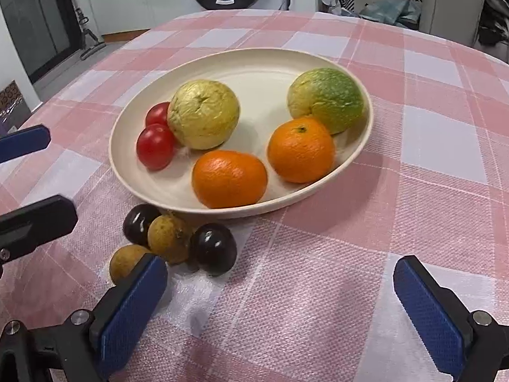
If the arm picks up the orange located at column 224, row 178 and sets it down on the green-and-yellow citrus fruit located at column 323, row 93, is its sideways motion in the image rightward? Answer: Yes
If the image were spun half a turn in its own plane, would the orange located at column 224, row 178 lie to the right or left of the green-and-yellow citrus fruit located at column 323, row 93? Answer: Right
